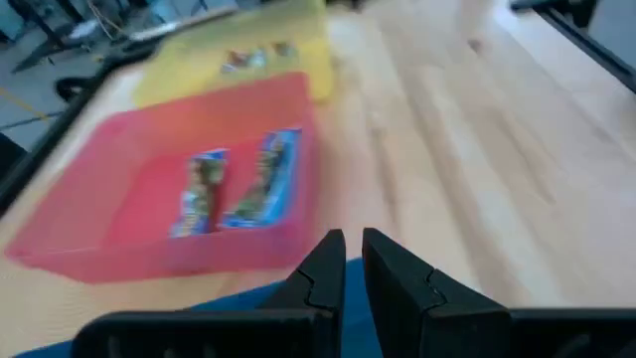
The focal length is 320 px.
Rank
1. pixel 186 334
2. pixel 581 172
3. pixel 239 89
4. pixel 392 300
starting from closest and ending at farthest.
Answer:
pixel 186 334
pixel 392 300
pixel 581 172
pixel 239 89

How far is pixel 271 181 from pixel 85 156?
0.21 meters

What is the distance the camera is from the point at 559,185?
0.24 metres

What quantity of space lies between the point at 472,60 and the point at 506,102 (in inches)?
3.45

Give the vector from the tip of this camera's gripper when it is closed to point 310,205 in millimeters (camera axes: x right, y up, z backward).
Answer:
(-19, -1, -181)

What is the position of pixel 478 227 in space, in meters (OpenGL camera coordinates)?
(0.117, -0.033, -0.238)

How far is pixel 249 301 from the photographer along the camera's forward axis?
190 millimetres

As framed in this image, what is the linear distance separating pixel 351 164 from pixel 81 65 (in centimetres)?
408.1

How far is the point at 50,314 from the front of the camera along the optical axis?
286 mm

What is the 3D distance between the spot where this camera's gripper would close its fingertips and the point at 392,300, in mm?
36

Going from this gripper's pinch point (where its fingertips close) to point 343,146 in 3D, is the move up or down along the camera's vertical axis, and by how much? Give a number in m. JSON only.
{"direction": "up", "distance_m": 0.056}

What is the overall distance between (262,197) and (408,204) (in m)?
0.12

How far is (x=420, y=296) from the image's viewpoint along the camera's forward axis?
0.202 ft

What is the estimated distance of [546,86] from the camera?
12.39 inches

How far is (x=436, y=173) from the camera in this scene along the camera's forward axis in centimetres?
28.0

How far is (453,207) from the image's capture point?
0.833ft

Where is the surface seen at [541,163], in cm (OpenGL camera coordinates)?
(17.9, 1.6, -25.9)

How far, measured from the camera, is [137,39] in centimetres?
70.2

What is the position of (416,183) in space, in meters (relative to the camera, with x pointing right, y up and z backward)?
(0.083, -0.001, -0.278)

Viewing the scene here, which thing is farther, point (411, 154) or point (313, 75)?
point (313, 75)

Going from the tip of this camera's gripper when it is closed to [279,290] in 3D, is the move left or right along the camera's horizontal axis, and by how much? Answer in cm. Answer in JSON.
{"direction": "left", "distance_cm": 1.8}

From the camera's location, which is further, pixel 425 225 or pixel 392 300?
pixel 425 225

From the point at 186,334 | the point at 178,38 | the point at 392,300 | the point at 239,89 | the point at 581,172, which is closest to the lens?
the point at 186,334

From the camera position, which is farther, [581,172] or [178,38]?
[178,38]

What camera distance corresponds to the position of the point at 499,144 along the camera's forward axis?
283mm

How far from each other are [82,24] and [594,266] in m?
5.04

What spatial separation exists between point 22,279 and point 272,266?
27.6cm
